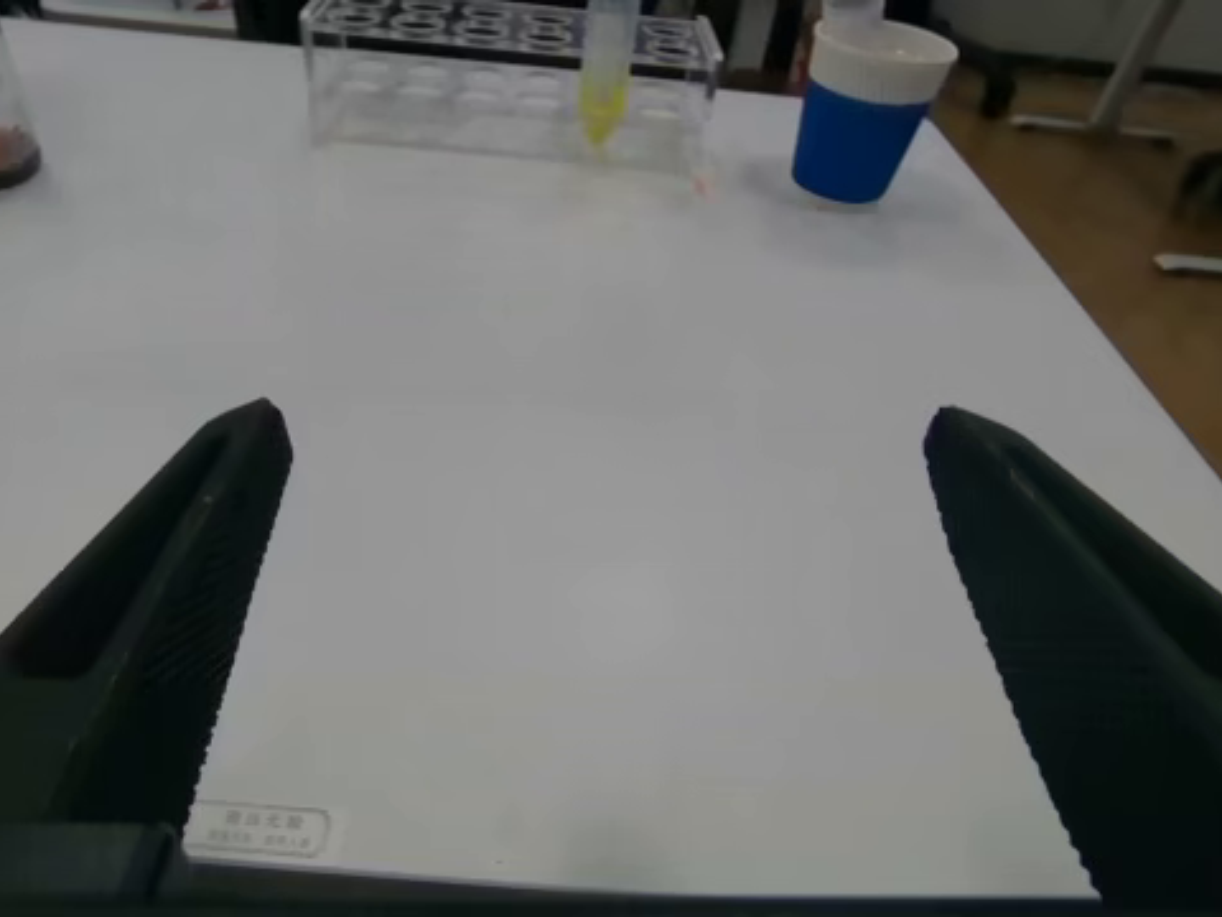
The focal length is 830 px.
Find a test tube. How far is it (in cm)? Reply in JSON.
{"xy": [599, 87], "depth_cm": 49.0}
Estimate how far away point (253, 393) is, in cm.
33.2
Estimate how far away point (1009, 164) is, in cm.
245.2
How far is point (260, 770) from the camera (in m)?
0.220
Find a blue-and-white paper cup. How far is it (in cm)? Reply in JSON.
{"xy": [877, 67], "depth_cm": 43.2}
